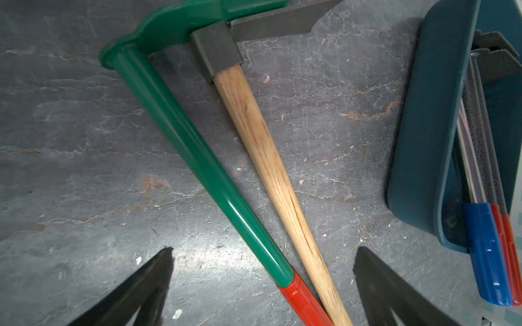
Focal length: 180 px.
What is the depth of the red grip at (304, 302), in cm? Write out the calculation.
True size ~ 2.5 cm
Edge pixels: (294, 310), (314, 296)
Size in the image = sqrt((314 - 294)**2 + (310 - 296)**2) = 24 px
Depth = focal length * true size / size in the image = 180 * 2.5 / 24 = 18.8 cm
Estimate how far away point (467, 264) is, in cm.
42.6
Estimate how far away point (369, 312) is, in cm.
8.3
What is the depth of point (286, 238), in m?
0.208
